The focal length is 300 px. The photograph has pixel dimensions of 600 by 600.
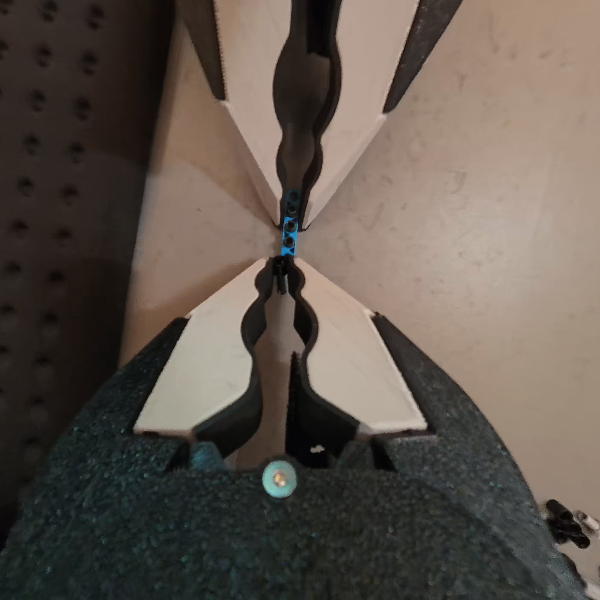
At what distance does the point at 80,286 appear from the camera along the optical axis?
144 mm

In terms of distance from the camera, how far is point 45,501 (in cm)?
5.1

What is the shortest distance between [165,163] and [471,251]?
17.5cm

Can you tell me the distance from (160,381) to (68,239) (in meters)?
0.118

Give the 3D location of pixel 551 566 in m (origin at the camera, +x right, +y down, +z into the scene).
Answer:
(0.038, 0.040, 0.049)

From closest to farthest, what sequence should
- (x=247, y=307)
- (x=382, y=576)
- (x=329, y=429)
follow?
(x=382, y=576) < (x=329, y=429) < (x=247, y=307)

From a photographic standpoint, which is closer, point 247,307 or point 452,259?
point 247,307

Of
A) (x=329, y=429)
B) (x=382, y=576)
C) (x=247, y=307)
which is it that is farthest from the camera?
(x=247, y=307)

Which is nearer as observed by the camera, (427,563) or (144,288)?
(427,563)

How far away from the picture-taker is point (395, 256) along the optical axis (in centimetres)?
16.5

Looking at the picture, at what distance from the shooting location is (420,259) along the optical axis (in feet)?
0.542

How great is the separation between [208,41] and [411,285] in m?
0.140

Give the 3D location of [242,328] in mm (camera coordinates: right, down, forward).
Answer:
(-18, 8, 90)

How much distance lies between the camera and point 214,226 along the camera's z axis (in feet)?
0.530

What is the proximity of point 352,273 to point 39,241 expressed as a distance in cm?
16.3

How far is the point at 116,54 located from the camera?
134 mm

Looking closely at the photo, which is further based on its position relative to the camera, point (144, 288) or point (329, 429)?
point (144, 288)

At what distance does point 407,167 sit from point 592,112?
0.321 feet

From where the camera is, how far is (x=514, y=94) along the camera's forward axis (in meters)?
0.158

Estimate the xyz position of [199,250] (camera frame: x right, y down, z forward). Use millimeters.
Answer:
(-57, -29, 162)

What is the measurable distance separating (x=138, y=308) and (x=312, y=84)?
15.7cm

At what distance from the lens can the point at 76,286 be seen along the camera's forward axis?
14.4 centimetres

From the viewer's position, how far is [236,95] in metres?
0.105
